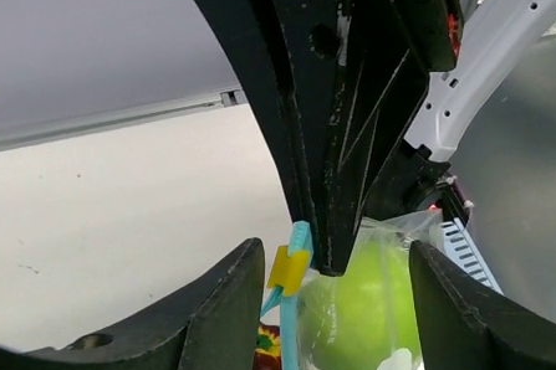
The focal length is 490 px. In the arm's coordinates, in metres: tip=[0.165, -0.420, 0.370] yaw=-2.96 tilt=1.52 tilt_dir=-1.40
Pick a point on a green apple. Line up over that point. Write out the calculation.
Green apple: at (357, 317)
Going straight down, the gripper lands at: (335, 281)
Offset right in the image: about 0.016 m
Offset up in the image: about 0.018 m, after correcting for the viewing angle (in raw pixels, the point is below the landing spot)
Image right, in the arm's axes = (cos(yaw), sin(yaw)) = (cos(-2.96), sin(-2.96)) = (-0.984, -0.181)
Image up, in the arm's axes = (-sin(yaw), cos(yaw)) = (0.181, -0.984)
Move = offset right * image right + offset up * image up = 0.016 * (-0.984, -0.181) + 0.018 * (0.181, -0.984) = (-0.012, -0.021) m
Target = tip + move = (0.165, -0.420) + (-0.012, -0.021) = (0.153, -0.441) m
Length of the move = sqrt((-0.012)^2 + (-0.021)^2) = 0.024 m
Lined up already (within 0.02 m)? 0.024 >= 0.02, so no
